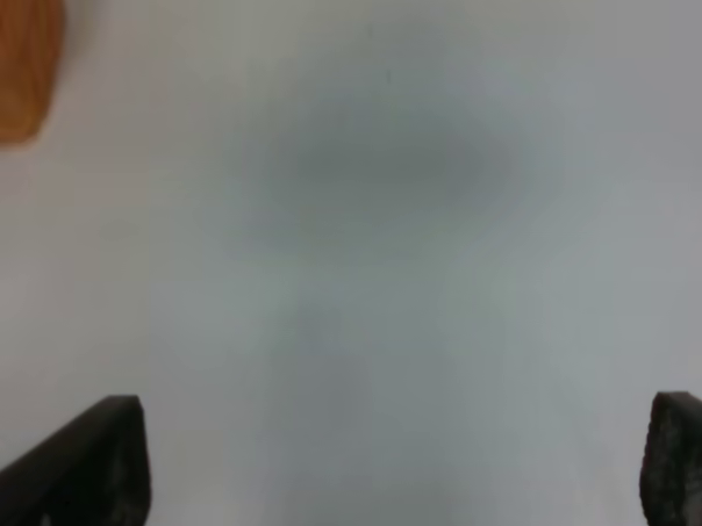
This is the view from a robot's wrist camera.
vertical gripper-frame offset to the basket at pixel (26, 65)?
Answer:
2.6 centimetres up
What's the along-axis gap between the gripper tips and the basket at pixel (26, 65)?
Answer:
31.7 centimetres
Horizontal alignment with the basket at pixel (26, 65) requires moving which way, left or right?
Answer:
left
